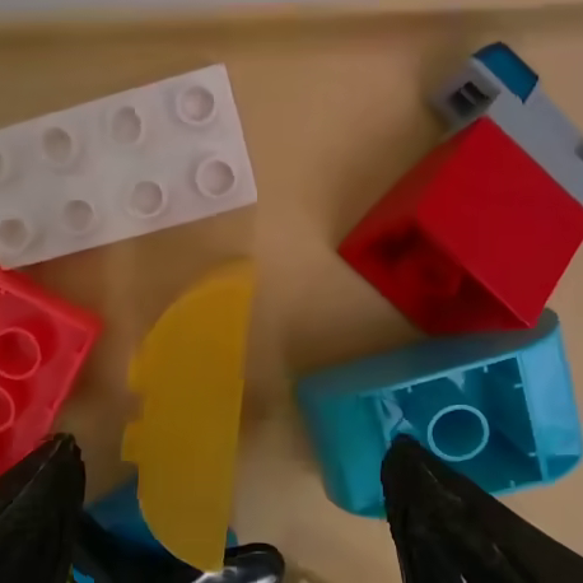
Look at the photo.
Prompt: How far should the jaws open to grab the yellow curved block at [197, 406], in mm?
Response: 21mm

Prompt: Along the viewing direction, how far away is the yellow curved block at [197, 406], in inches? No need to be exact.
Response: 4in

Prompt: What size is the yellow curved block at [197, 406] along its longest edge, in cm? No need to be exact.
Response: 6cm

